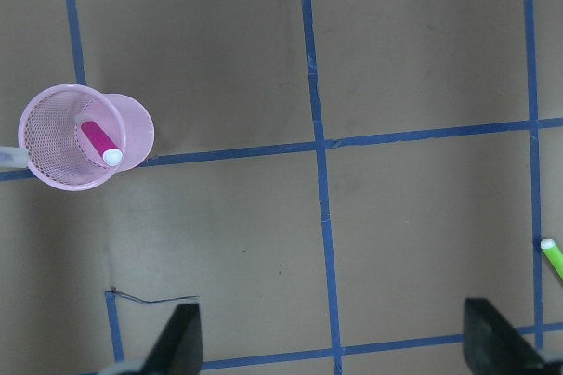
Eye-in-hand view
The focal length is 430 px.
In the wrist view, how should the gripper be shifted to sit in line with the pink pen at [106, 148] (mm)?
left by 172 millimetres, up by 41 millimetres
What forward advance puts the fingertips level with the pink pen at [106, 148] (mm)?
207 millimetres
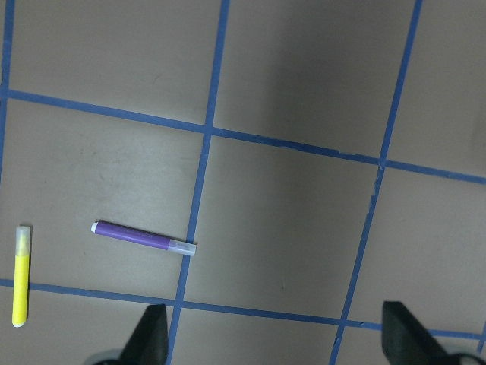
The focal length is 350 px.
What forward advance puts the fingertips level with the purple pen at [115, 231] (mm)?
287 millimetres
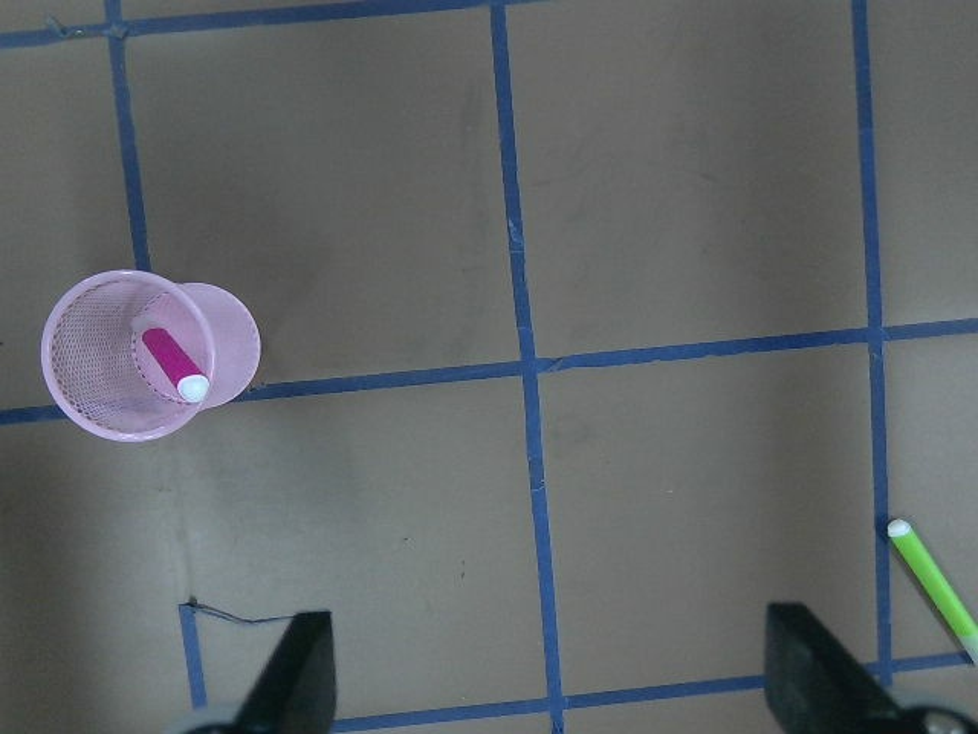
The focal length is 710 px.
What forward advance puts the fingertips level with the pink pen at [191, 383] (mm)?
202 millimetres
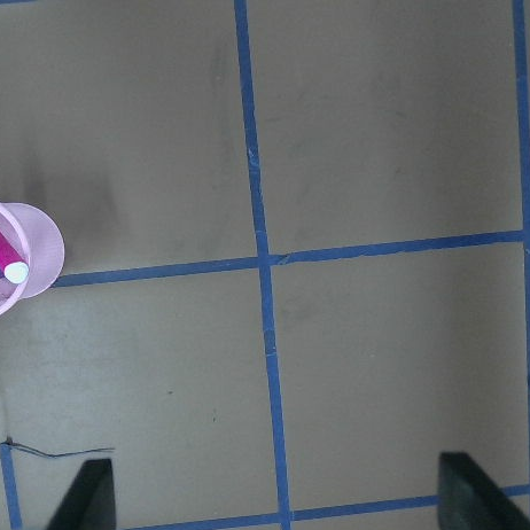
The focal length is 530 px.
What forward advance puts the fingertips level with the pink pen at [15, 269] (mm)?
202 millimetres
